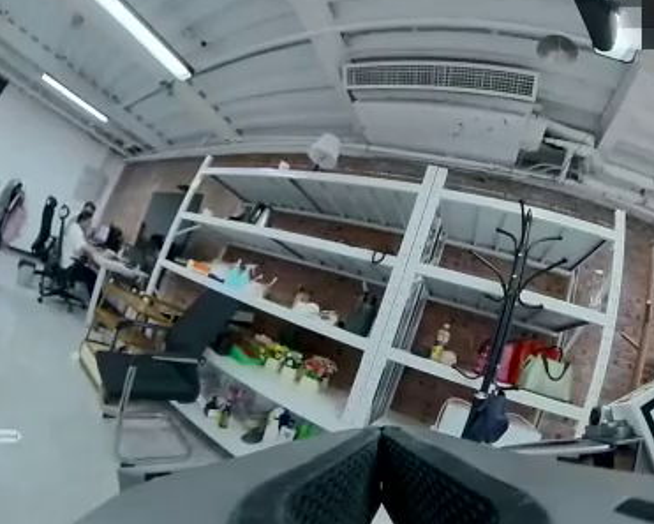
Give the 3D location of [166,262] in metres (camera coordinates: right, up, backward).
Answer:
(-1.329, 0.023, -2.124)

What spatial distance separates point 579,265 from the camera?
3.997 ft

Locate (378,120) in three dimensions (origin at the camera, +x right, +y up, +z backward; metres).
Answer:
(0.369, 1.131, -1.994)

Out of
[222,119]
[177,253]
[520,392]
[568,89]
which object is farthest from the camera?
[222,119]

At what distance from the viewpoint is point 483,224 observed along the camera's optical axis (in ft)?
4.56

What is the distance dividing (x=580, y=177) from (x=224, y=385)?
10.127 feet

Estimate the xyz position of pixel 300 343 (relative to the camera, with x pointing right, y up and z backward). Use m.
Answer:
(-0.220, -0.632, -2.048)

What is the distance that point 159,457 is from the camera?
118.0 cm

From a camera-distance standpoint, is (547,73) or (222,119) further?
(222,119)

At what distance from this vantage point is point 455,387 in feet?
4.91

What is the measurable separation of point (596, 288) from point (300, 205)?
7.229 ft

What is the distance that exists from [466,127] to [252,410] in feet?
8.43

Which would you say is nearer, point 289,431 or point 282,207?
point 289,431

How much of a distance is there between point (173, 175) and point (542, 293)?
4.87 m

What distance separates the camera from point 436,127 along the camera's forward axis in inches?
69.93

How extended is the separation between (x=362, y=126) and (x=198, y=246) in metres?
2.13

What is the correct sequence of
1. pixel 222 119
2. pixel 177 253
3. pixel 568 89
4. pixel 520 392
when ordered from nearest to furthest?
pixel 520 392, pixel 568 89, pixel 177 253, pixel 222 119

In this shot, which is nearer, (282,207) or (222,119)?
(282,207)

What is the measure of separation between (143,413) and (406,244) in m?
2.03

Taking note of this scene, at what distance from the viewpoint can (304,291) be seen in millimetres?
1798

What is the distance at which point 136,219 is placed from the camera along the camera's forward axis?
13.510 ft

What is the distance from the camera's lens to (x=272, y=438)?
4.571 feet

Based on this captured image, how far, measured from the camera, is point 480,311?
1556mm
